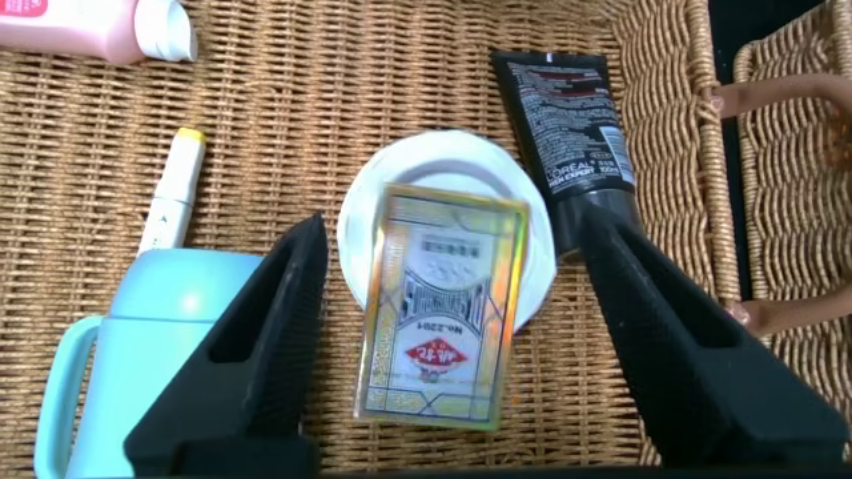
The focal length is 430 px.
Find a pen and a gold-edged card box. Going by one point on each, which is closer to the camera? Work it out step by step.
Pen: pixel (169, 186), depth: about 19.9 cm
Gold-edged card box: pixel (439, 313), depth: about 17.6 cm
Depths: 17.6 < 19.9
Closer to the camera: gold-edged card box
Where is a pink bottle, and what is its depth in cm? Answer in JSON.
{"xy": [80, 24], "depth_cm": 19.2}
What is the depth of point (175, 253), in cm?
15.1
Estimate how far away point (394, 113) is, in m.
0.24
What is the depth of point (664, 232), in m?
0.23
